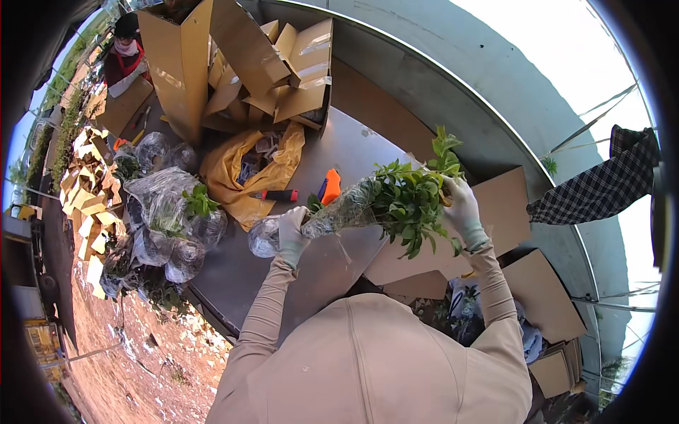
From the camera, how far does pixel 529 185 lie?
74.6 cm

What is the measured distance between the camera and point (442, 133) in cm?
66.3

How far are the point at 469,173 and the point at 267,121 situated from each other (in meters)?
0.981

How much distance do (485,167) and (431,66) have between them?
547 mm

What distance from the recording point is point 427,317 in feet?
4.768

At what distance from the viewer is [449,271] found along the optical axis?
4.559 ft

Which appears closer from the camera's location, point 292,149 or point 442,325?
point 292,149

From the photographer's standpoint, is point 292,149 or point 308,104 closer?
point 308,104

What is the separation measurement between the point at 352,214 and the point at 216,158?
0.637 m

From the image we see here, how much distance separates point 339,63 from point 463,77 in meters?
1.119

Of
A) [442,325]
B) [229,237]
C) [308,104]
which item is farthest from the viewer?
[442,325]

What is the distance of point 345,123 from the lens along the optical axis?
79.5 centimetres

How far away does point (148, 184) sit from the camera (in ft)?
1.108

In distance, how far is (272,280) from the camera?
18.03 inches

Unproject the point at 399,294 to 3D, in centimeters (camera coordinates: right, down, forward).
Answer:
(44.7, 54.8, 144.3)

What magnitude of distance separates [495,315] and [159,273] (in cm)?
103.0

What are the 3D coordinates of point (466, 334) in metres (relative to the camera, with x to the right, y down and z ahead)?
(1.036, 0.937, 1.325)

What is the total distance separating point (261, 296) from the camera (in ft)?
1.456

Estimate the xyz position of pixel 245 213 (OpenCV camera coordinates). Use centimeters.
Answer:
(-32.0, -1.3, 71.4)

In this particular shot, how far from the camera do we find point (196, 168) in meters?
0.759

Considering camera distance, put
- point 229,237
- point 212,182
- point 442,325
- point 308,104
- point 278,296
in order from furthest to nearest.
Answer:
point 442,325 > point 229,237 > point 212,182 > point 308,104 > point 278,296

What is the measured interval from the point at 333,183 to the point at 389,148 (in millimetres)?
262

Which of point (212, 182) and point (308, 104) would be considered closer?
point (308, 104)
